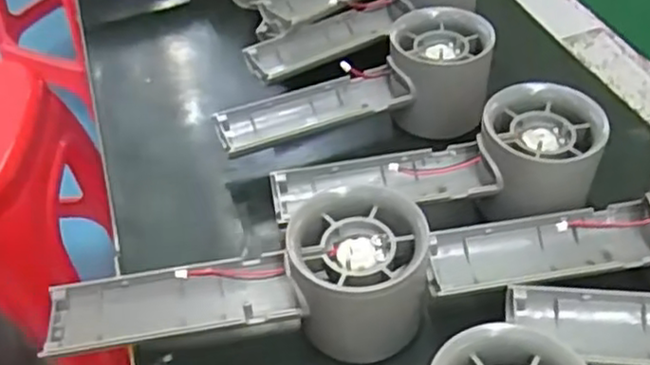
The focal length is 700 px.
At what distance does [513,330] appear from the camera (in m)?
0.25

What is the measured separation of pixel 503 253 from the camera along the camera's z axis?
311 millimetres

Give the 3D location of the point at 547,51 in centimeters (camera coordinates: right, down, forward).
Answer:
(15.1, -8.8, 46.6)

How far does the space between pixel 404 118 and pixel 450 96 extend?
2.9cm

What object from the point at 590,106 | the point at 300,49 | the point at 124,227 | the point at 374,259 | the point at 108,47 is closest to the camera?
the point at 374,259

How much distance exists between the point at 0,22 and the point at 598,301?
1.42 meters

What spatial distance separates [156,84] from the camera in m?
0.44

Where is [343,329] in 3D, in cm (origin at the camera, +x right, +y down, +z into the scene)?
(0.7, 6.0, 28.7)

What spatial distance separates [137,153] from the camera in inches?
15.75

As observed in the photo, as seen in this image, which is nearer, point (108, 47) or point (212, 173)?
point (212, 173)

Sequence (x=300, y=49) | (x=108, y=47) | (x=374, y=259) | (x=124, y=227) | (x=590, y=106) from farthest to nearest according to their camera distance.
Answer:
(x=108, y=47) → (x=300, y=49) → (x=124, y=227) → (x=590, y=106) → (x=374, y=259)

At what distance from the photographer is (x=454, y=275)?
1.010 ft

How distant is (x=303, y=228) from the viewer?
0.955 feet

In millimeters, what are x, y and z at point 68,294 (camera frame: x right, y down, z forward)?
(-109, 48, 302)

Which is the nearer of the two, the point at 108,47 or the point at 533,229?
the point at 533,229

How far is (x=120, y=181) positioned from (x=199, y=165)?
0.141ft

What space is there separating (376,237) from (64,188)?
3.024 ft

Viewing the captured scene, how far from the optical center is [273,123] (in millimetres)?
387

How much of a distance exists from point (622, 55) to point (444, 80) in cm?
14.9

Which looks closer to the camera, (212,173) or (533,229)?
(533,229)

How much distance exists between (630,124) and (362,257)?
0.21 m

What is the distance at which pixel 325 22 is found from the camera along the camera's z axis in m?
0.44

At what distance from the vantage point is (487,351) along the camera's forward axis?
0.823 ft
